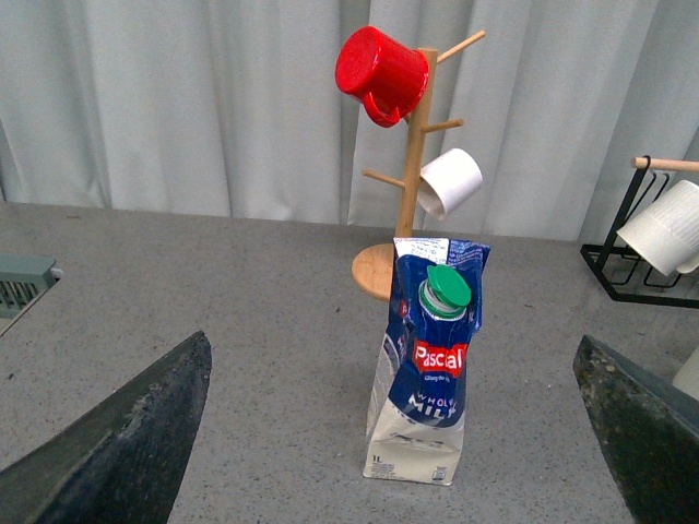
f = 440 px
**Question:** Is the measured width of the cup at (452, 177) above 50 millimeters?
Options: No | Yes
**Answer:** Yes

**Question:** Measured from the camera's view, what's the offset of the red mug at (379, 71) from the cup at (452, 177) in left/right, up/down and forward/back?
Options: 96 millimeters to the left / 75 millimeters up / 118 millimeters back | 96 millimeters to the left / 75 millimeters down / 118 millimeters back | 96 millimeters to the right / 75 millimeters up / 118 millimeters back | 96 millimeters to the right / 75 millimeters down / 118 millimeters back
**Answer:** 96 millimeters to the left / 75 millimeters up / 118 millimeters back

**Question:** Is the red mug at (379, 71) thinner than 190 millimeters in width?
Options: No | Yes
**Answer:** Yes

